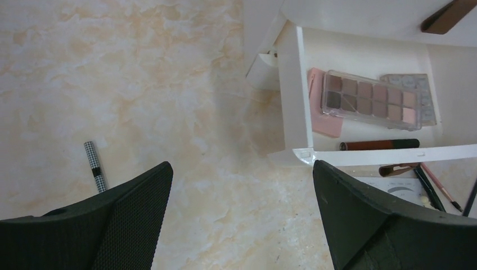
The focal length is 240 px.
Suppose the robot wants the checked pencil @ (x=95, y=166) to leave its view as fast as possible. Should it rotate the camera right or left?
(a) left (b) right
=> b
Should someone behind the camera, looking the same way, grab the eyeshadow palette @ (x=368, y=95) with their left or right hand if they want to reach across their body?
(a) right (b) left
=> b
